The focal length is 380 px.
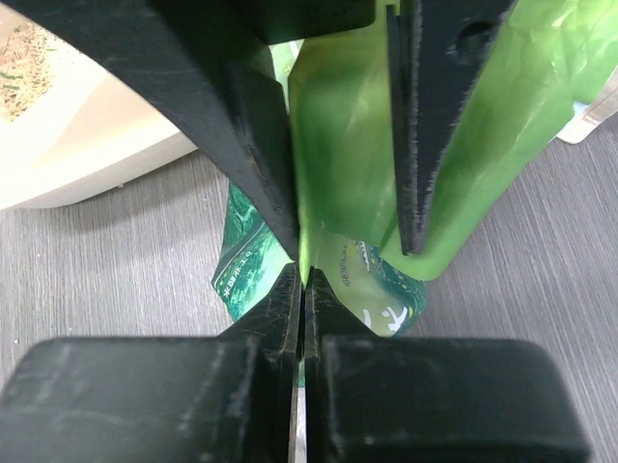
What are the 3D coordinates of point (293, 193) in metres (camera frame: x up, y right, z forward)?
(0.013, -0.006, 0.127)

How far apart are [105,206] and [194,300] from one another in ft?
0.410

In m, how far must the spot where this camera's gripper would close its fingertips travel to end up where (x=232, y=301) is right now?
0.063

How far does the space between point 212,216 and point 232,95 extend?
0.261 m

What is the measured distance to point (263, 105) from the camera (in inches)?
4.22

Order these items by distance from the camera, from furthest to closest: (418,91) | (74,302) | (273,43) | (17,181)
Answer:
(74,302)
(17,181)
(273,43)
(418,91)

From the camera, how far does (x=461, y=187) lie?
0.124 m

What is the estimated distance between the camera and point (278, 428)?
0.211 feet

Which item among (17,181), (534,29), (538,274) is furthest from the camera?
(538,274)

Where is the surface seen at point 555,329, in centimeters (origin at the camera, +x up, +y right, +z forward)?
(-7.8, 19.5, 29.8)

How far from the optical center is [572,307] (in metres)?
0.300

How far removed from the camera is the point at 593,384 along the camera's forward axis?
0.288 meters

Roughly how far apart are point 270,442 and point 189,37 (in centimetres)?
7.4

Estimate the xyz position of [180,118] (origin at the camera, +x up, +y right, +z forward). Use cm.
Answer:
(2.6, -3.0, 8.7)

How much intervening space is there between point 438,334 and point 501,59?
243mm

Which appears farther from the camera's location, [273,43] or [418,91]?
[273,43]

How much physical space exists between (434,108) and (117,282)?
328 millimetres

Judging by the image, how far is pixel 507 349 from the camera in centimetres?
3.4

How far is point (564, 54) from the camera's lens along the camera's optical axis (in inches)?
3.95

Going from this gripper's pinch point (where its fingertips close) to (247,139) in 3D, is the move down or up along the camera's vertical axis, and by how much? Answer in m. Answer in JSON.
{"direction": "up", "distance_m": 0.041}

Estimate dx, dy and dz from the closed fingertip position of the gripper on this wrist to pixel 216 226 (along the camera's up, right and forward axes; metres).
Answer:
(0.022, -0.081, 0.188)

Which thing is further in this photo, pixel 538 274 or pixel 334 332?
pixel 538 274

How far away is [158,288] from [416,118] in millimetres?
300

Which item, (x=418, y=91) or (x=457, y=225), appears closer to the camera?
(x=418, y=91)

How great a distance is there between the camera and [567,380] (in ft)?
0.951

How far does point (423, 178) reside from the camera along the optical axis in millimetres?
104

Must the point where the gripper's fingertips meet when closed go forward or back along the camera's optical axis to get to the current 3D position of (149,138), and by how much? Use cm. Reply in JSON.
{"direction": "forward", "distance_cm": 11.7}
